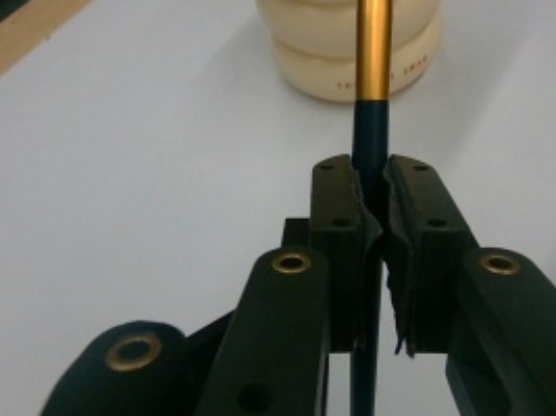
Q1. Tell me by how much the spot at (448, 394) is farther from the camera than the pen near (371, 48). [centimeters]
A1. 8.2 centimeters.

Q2. In this picture, how far from the camera is the spot at (415, 213)? [centimeters]
A2. 8.2 centimeters.

Q3. Checking: how far is the spot at (544, 42) from my camera right now? [centimeters]
A3. 25.8 centimeters.

Q4. Is it the case that the spot at (13, 396) is closer to the camera than the spot at (271, 414)? Yes or no?
A4. No.

Q5. How far is the spot at (452, 21) from where the picture was taken? [centimeters]
A5. 28.6 centimeters.

